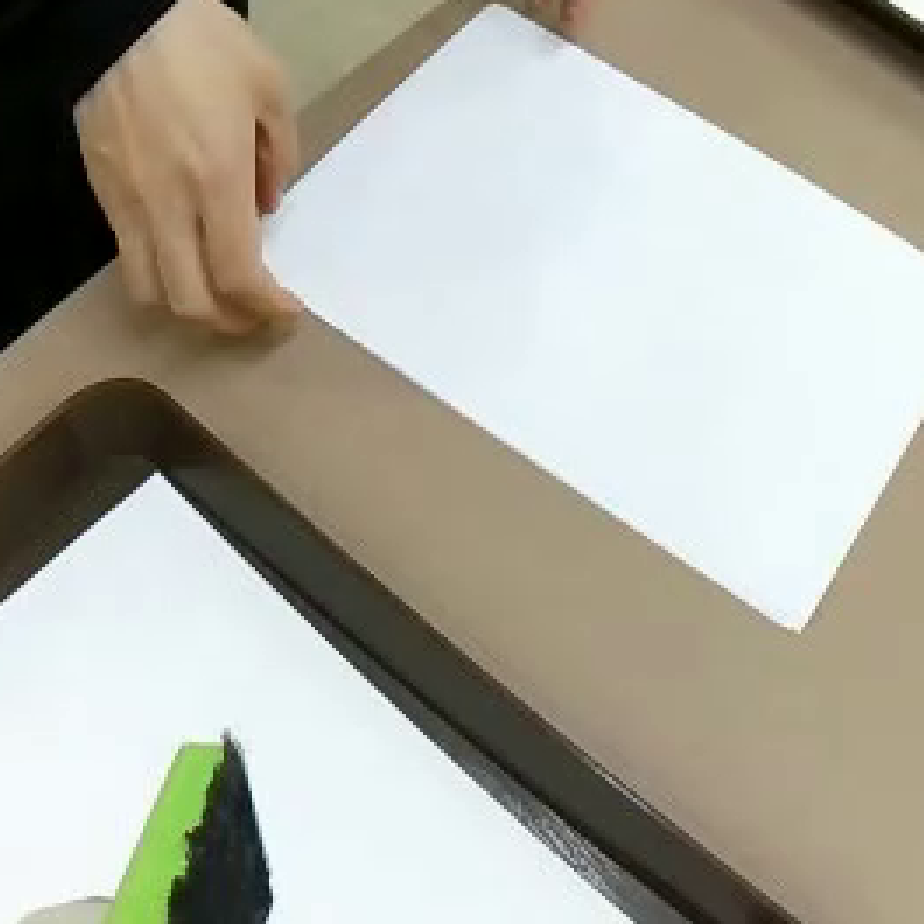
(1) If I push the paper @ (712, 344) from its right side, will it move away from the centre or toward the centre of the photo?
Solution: toward the centre
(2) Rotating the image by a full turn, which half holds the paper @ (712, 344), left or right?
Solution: right
